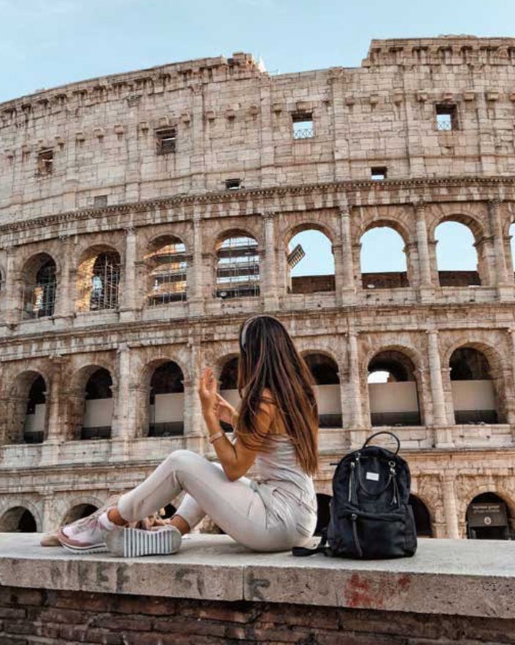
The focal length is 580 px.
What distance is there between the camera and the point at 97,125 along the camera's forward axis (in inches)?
828

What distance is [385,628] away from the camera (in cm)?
299

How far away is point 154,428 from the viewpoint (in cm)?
1879

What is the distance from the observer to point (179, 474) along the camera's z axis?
12.0ft

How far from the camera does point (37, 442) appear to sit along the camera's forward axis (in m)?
19.9

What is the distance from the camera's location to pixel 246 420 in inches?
146

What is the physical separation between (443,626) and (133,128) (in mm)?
20277

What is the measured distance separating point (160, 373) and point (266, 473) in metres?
17.1

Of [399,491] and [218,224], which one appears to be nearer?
[399,491]

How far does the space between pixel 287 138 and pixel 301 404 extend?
1699 cm

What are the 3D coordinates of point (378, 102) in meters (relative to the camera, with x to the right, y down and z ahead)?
(4.07, -7.36, 19.26)

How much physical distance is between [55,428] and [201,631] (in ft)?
53.9

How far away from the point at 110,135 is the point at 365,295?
1080cm

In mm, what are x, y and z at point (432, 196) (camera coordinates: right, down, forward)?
(5565, -3996, 18289)

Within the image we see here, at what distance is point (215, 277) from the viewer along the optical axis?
61.3ft

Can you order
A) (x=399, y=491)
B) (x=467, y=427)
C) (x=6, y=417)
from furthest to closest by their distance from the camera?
1. (x=6, y=417)
2. (x=467, y=427)
3. (x=399, y=491)

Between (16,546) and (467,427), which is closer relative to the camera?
(16,546)

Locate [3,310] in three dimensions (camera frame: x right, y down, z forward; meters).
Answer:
(-8.78, -0.43, 20.21)

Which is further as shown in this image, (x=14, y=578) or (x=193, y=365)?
(x=193, y=365)

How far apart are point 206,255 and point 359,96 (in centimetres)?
747

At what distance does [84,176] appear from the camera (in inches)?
815

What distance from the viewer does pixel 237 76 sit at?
20137mm

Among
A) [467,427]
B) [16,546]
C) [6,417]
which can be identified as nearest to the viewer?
[16,546]
